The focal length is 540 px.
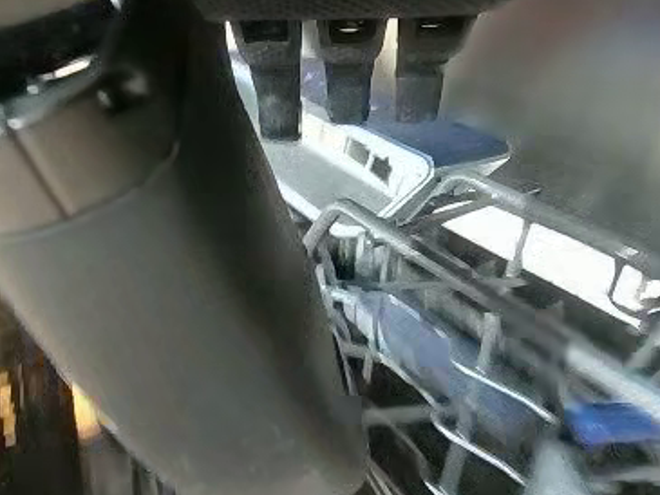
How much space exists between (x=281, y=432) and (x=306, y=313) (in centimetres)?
2.0

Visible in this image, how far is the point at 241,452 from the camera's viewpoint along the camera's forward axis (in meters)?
0.088

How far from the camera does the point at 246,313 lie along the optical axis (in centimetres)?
7.3

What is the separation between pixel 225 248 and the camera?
0.218 ft

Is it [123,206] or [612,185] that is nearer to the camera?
[123,206]

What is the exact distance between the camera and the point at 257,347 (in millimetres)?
76

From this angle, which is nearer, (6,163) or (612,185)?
(6,163)

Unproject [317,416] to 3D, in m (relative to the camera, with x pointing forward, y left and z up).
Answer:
(0.094, 0.002, -0.029)

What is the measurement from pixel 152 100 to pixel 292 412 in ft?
0.183

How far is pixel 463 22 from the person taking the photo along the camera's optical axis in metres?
0.113

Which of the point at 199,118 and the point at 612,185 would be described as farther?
the point at 612,185

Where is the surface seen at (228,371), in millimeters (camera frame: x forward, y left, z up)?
(75, 14, -17)

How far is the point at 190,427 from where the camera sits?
0.268ft

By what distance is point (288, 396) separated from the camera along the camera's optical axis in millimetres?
86

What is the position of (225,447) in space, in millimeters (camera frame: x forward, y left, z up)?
(87, 17, -32)

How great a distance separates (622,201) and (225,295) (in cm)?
24.3

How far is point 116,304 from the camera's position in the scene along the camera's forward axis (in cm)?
6.3

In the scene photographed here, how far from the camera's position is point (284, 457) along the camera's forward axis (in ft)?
0.305

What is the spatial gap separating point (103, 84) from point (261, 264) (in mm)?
33
